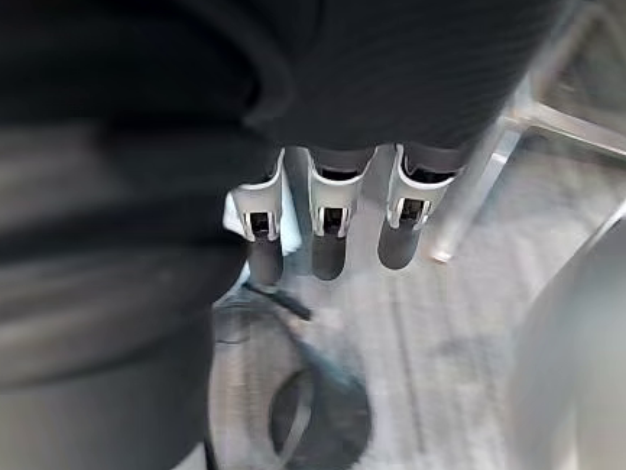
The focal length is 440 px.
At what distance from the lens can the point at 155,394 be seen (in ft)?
0.20

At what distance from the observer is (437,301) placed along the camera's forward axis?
25.51 inches

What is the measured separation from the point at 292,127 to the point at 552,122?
2.138 ft

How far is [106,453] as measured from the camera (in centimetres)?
5.6

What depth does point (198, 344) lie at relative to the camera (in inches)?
2.57

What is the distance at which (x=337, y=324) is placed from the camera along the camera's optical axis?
71.1 centimetres

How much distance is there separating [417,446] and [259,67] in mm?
617

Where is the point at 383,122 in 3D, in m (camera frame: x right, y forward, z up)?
(0.011, 0.071, 0.017)

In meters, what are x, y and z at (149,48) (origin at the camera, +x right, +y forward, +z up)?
(-0.016, 0.045, 0.018)

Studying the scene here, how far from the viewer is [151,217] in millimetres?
52

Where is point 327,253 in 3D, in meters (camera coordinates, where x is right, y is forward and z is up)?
(0.005, 0.165, -0.007)

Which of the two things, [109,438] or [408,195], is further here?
[408,195]

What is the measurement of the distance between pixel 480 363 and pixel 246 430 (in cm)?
37.9

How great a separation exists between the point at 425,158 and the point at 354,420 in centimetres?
55.1

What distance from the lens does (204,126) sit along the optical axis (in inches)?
2.06

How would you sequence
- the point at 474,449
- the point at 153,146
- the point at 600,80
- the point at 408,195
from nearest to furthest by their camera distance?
the point at 153,146
the point at 408,195
the point at 474,449
the point at 600,80

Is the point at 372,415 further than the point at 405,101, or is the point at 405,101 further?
the point at 372,415

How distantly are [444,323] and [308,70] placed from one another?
0.62 m

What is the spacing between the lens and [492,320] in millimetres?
600

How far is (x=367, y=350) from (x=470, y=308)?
0.16 m

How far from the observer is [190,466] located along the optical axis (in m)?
0.07

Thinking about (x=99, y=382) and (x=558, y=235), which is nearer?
(x=99, y=382)

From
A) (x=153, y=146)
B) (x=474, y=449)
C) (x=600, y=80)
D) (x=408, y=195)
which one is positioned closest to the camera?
(x=153, y=146)
